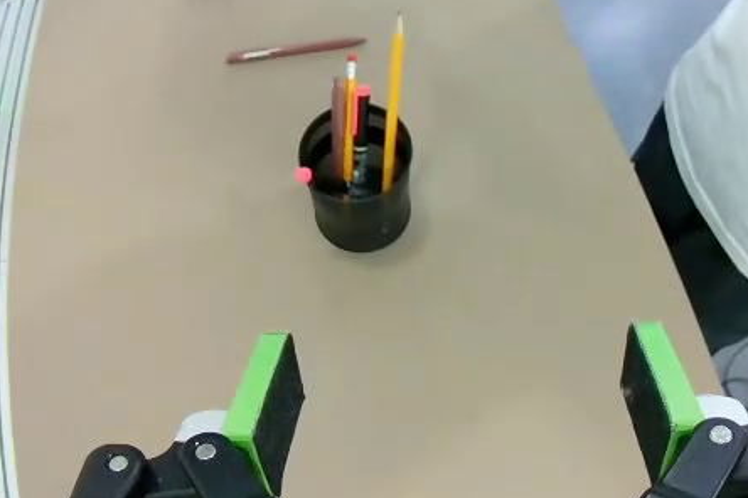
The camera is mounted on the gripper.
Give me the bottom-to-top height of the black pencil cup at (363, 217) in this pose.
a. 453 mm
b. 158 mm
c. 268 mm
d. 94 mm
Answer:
d
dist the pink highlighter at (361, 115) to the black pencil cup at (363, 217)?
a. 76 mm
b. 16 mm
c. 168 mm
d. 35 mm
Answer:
a
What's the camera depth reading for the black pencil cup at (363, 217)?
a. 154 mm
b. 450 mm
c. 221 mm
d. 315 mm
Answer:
b
